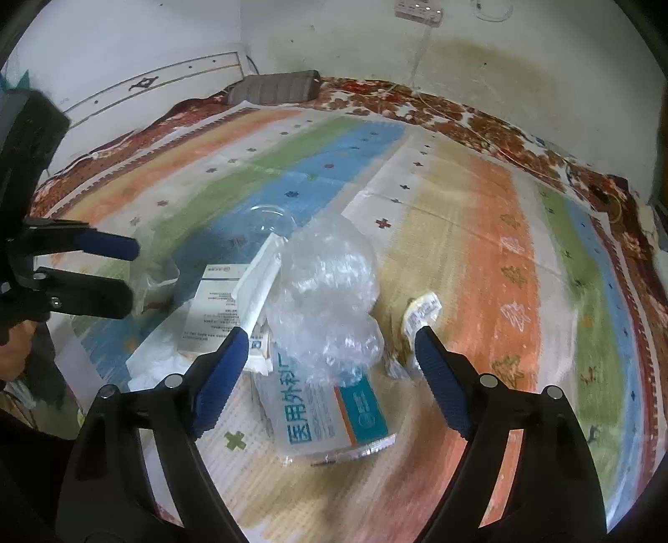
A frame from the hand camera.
The depth of pixel (321, 168) is 43.9 cm.
The camera sees the striped bedspread at pixel (479, 217) at a depth of 35.8 cm.
The camera is separated from the blue-printed mask packet at pixel (325, 422) by 15.1 cm.
The depth of pixel (498, 295) exceeds that of pixel (300, 440) by 11.3 cm.
From the lens, pixel (450, 119) is about 71.2 cm away.
Compared with pixel (236, 245), pixel (307, 178) is farther from the lens by 11.7 cm.
